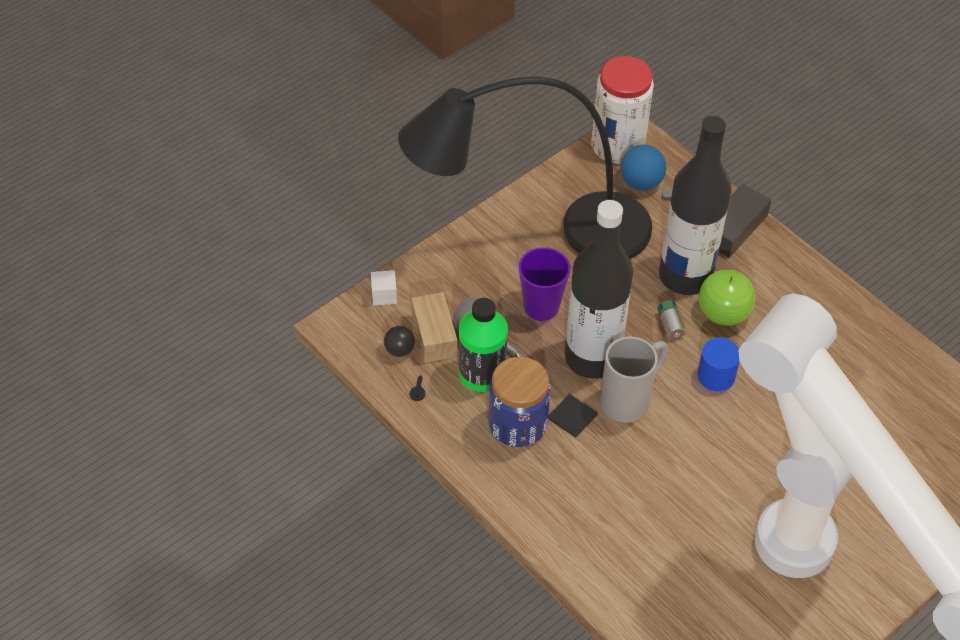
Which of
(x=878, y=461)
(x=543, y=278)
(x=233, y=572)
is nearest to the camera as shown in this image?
(x=878, y=461)

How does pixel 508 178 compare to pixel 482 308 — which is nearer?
pixel 482 308

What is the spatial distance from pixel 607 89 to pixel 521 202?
20.5 cm

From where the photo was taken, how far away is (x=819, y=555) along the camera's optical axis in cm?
198.2

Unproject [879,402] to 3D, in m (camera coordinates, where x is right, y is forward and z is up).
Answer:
(0.529, 2.161, -0.109)

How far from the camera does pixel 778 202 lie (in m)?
3.606

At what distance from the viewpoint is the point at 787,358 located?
1.720 metres

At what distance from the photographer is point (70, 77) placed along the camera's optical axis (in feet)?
12.486

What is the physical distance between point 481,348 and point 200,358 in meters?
1.372

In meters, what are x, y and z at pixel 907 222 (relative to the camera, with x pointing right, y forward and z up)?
(0.938, 3.577, 0.214)

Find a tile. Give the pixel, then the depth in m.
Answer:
(572, 415), 2.136 m

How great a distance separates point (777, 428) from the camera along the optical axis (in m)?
2.134

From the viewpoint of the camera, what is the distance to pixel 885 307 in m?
2.256

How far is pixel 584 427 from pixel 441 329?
232mm

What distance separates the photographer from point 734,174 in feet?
11.990

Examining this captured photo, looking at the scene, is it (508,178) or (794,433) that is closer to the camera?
(794,433)

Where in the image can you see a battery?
[671,320]

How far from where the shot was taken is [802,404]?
1759 millimetres

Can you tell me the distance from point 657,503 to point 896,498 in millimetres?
405
